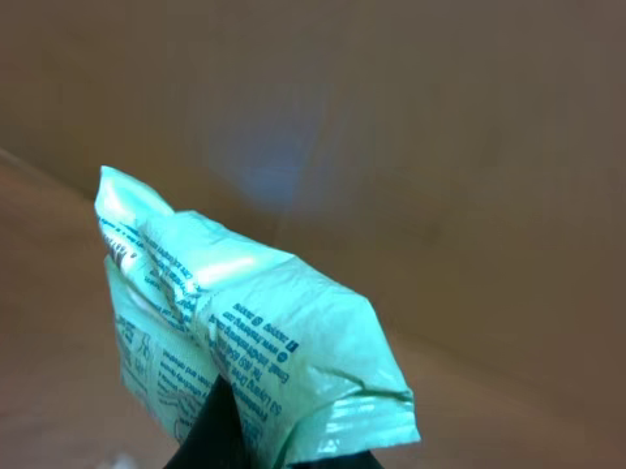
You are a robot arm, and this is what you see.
Input: What margin of depth does the surface at (522, 86) have over the green packet at (247, 327)? Answer in inches. Just the number.
Output: 8.5
Input: Depth check: is the surface at (431, 390) in front of the surface at (28, 347) from the camera's point of view? Answer yes or no.
Output: No.
Input: Which is farther out, the surface at (17, 89) or the surface at (132, 38)?
Output: surface at (17, 89)
Input: How much distance lies between the surface at (522, 86) and the green packet at (247, 327), point to point? Answer in inches. Just the number.
Output: 11.4
Input: What's the camera depth reading for the surface at (103, 110)? Answer in inches. Just the number.
Output: 18.1
Input: how far between the surface at (17, 89) and the surface at (431, 390)
Answer in inches. Just the number.
Output: 24.3
Input: Depth of the surface at (537, 377) from the viewer? Answer in inches. Just the number.
Output: 20.9
